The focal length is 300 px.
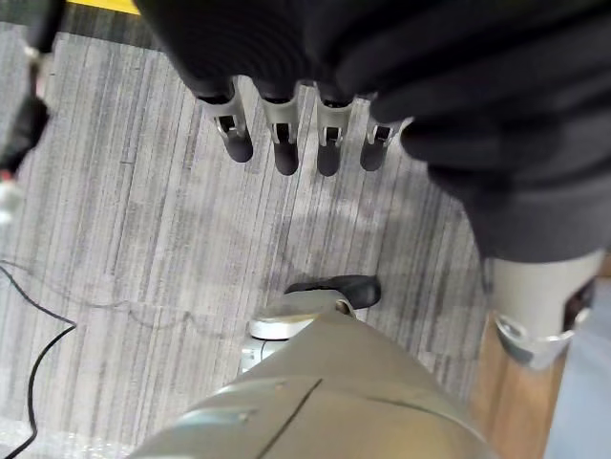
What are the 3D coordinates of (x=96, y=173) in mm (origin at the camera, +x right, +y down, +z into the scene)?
(-419, -146, 584)

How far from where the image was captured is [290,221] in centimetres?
57.9

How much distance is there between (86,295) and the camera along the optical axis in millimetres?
595

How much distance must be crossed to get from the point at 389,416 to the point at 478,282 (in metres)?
0.529

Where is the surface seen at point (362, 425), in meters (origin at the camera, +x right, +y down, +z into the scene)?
(0.020, 0.070, 0.119)

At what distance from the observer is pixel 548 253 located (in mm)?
62

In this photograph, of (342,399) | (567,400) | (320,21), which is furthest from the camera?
(567,400)

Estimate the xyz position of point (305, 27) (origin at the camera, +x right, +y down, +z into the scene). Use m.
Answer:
(-0.001, -0.049, 0.066)

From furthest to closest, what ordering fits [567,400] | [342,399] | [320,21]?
[567,400] → [342,399] → [320,21]

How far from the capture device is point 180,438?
0.357 ft

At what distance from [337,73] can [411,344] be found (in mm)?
579

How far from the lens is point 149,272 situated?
0.592 metres

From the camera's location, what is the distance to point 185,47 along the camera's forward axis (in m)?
0.086

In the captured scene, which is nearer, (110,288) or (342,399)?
(342,399)

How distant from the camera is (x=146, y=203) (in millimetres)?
587

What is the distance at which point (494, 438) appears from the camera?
53.5 centimetres

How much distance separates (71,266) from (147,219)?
17.9 cm

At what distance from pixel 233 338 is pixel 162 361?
0.482ft

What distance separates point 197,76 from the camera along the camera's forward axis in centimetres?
10.0

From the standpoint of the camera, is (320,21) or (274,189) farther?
(274,189)

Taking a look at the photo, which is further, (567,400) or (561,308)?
(567,400)

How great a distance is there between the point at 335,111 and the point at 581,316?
14.3cm
